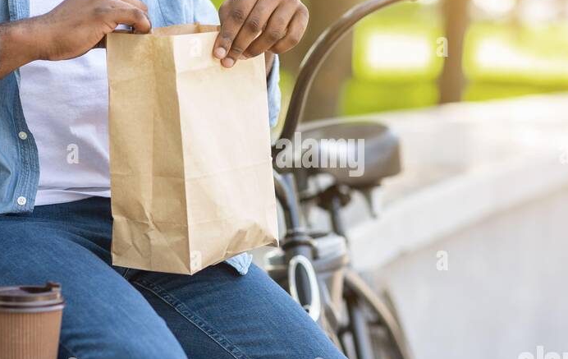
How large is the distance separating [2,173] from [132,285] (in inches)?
10.2

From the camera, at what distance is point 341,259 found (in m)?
2.92

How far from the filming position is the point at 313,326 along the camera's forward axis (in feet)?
6.54

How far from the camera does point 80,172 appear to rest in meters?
2.03

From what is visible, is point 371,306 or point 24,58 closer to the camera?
point 24,58

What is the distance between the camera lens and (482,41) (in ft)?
86.9

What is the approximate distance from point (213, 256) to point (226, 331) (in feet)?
0.53

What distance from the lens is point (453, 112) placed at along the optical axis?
8.98 meters

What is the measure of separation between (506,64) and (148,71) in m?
20.3

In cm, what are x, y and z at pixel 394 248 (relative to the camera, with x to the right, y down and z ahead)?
(39, 25, 459)

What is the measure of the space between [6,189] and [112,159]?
0.23m

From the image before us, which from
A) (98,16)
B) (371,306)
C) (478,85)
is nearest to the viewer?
(98,16)

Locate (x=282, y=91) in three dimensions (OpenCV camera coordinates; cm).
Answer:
(-1, -86, 1261)

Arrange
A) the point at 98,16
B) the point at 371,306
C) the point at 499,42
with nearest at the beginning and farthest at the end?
the point at 98,16, the point at 371,306, the point at 499,42

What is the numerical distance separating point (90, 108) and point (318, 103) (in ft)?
22.8

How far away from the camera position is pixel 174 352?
5.59 feet

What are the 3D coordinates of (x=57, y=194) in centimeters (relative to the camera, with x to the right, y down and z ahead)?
(-35, 2, 201)

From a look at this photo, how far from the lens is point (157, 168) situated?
5.87ft

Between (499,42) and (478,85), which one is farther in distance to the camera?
(499,42)

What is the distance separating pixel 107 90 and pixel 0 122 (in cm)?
18

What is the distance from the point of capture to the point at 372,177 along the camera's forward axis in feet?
11.0

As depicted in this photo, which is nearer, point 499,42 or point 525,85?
point 525,85

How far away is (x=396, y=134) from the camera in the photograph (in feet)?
11.3
